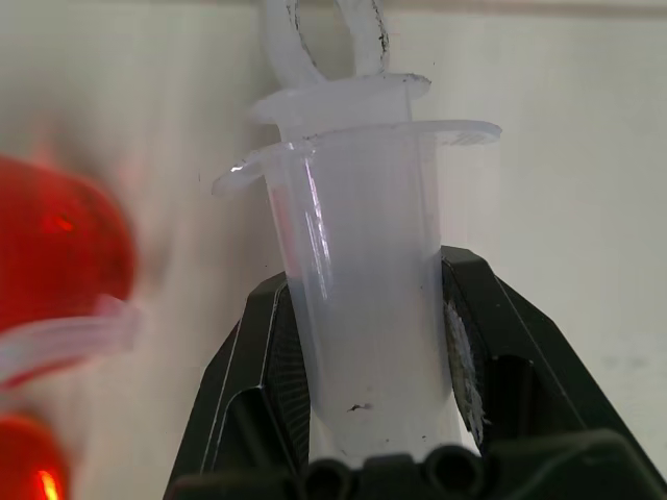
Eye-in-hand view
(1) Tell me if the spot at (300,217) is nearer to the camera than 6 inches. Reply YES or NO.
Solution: YES.
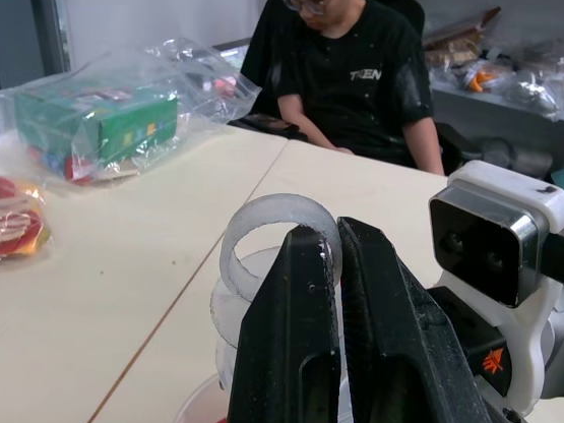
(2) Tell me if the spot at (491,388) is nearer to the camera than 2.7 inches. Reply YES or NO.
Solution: NO.
